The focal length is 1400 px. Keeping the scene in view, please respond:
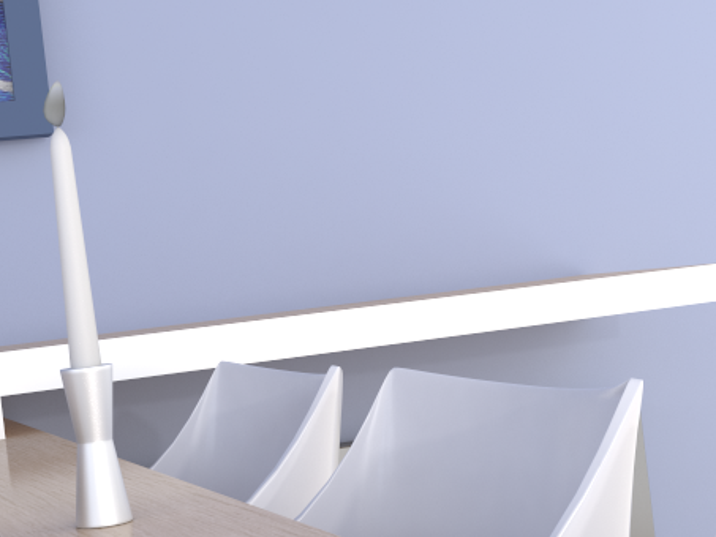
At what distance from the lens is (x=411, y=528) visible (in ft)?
4.50

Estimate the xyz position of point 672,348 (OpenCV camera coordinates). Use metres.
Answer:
(0.63, 0.16, 2.90)

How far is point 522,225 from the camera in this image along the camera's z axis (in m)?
2.79

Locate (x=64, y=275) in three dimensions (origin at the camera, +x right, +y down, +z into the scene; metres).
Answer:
(-0.23, 0.01, 1.07)

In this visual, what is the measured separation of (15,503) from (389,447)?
1.23 feet

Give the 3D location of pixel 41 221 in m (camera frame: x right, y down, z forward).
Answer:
(-0.55, -0.08, 2.43)

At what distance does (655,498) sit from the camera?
2870 millimetres

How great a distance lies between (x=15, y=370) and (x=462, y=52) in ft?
3.94

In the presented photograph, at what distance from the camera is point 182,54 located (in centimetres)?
254

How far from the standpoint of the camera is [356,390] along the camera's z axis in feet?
8.65

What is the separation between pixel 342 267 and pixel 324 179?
17 centimetres

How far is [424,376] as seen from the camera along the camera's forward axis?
1.39m

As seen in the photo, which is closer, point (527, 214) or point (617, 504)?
point (617, 504)

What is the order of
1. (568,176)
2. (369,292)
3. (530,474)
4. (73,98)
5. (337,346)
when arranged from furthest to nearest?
(568,176)
(369,292)
(73,98)
(337,346)
(530,474)

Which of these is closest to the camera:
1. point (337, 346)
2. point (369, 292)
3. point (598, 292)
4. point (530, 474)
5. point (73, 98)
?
point (530, 474)

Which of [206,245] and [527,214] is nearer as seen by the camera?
[206,245]

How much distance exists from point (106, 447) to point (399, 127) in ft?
5.57

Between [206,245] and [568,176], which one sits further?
[568,176]

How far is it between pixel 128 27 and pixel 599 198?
1.00m

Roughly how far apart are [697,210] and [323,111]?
83cm

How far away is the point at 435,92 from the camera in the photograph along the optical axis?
8.96 ft

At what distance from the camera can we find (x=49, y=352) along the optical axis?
196 centimetres

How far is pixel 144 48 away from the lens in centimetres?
251
